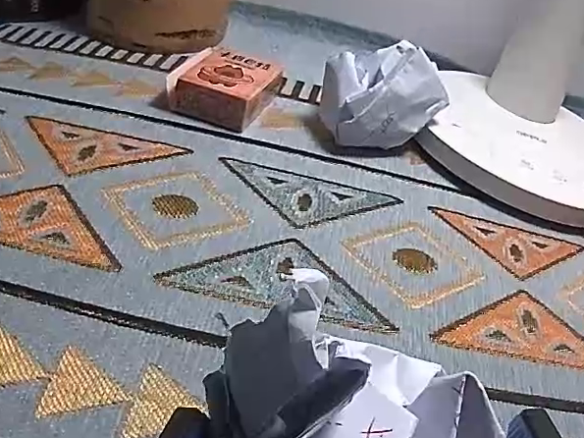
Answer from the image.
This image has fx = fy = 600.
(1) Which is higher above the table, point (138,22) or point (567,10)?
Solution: Point (567,10) is higher.
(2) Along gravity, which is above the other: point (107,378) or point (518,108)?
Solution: It's point (518,108).
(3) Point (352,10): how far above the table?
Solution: Its height is 1.1 in.
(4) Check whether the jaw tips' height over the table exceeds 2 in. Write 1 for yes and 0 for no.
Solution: 0
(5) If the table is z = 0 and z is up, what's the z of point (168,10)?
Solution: It's 1.1 in up.
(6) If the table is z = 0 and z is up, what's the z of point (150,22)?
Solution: It's 0.8 in up.
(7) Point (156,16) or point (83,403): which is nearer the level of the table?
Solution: Point (83,403) is lower.
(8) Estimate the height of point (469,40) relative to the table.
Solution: Its height is 1.2 in.
